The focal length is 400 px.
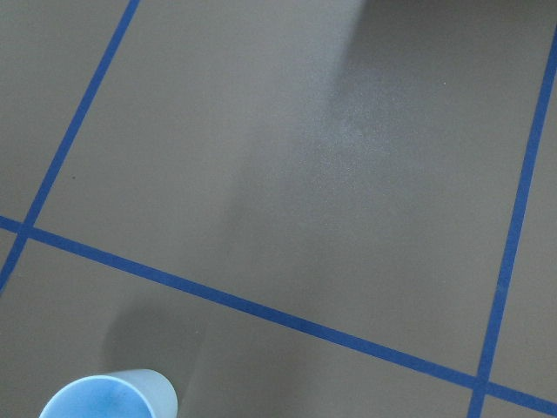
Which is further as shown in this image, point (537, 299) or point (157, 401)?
point (537, 299)

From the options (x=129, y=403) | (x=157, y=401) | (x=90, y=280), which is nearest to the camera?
(x=157, y=401)

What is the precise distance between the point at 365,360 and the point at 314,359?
0.133ft

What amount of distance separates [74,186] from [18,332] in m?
0.13

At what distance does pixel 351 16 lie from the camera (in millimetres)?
384

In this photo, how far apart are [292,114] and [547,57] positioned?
24.5cm

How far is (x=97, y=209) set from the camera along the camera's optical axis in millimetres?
351

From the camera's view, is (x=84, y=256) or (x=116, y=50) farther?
(x=116, y=50)

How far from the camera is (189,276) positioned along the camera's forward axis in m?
0.34

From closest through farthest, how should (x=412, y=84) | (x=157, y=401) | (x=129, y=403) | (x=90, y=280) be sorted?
(x=157, y=401), (x=129, y=403), (x=90, y=280), (x=412, y=84)

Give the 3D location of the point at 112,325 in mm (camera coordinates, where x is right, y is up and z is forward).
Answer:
(-137, -97, 331)

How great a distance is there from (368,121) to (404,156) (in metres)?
0.04

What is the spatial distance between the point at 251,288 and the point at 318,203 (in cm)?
9.3

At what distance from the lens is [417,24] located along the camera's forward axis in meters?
0.38

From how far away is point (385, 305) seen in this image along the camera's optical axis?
0.33 m

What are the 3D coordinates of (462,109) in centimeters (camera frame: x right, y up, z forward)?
(16.7, 8.9, 36.4)

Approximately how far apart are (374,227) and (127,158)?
22.7 centimetres

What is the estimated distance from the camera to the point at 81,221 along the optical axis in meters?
0.35

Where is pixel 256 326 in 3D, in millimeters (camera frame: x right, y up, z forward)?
(-18, -97, 330)

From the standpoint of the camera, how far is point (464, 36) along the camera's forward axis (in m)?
0.38

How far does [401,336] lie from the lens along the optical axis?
32.7 cm

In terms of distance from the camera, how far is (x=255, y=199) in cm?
35.1

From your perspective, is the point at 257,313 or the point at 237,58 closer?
the point at 257,313
